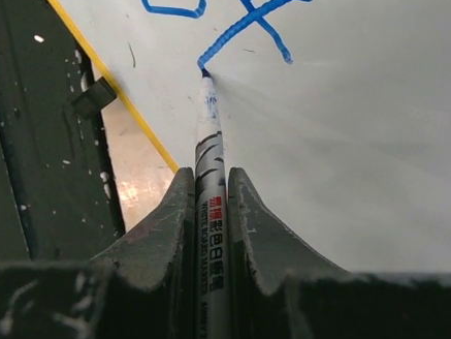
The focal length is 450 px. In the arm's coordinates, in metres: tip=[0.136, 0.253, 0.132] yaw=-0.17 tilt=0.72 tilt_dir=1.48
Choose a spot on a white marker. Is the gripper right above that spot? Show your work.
White marker: pixel (210, 154)
Going straight down, the gripper lands at: (227, 143)
Gap right in the picture ≈ -0.002 m
Gap up in the picture ≈ 0.008 m (as if seen from straight overhead; perspective puts the point's pixel below the landing spot)
Picture right, in the arm's axes = (cos(yaw), sin(yaw)) = (cos(-0.17), sin(-0.17)) = (0.986, -0.169)
Picture up, in the arm's axes = (-sin(yaw), cos(yaw)) = (0.169, 0.986)
Move = gap right × picture right + gap up × picture up = -0.002 × (0.986, -0.169) + 0.008 × (0.169, 0.986) = (-0.001, 0.008) m
Target = tip + move = (0.136, 0.253) + (-0.001, 0.008) = (0.135, 0.261) m
Distance to move = √((-0.001)² + 0.008²) = 0.008 m
Lined up (within 0.02 m)? 0.008 < 0.02, so yes
